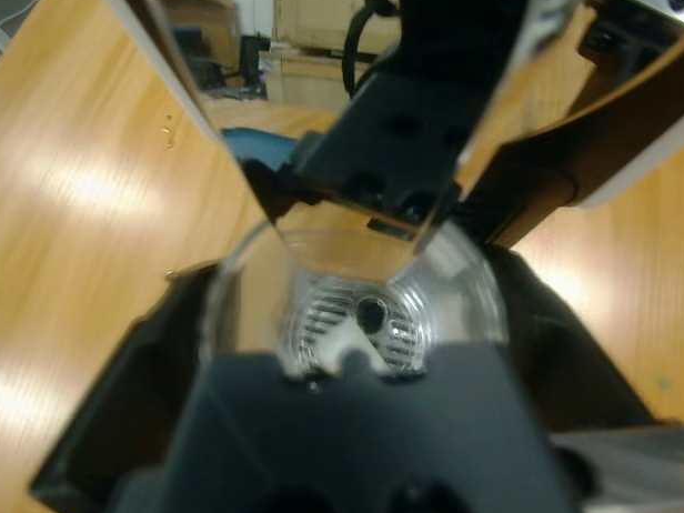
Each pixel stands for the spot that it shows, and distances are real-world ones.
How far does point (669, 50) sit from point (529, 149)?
0.024 metres

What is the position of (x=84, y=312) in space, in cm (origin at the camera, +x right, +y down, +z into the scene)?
(-15.8, 3.5, 20.3)

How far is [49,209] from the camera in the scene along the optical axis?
230 millimetres

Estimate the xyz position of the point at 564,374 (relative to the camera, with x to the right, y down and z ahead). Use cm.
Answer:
(5.3, 2.8, 7.6)

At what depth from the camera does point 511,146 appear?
0.064 meters

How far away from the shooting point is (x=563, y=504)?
35 millimetres

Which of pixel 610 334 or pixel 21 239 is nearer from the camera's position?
pixel 610 334

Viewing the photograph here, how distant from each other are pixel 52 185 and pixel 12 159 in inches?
1.92

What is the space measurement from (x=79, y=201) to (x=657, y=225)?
0.369 metres

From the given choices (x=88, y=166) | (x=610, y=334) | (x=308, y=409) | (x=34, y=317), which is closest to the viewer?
(x=308, y=409)

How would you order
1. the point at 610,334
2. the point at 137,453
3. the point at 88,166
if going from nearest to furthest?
the point at 137,453
the point at 610,334
the point at 88,166

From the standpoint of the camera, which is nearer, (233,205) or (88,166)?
(233,205)

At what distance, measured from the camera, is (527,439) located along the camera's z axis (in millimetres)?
42

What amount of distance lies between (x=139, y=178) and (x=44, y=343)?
0.119 metres

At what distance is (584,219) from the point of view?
195mm

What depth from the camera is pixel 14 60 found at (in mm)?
285

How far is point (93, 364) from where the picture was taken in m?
0.192

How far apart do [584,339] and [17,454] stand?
0.280 metres

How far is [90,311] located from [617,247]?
1.043ft

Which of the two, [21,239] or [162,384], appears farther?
[21,239]

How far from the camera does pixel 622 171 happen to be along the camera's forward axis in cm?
6.5

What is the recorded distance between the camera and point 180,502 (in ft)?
0.130

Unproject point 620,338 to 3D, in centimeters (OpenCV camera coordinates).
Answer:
(15.1, 4.4, 17.1)
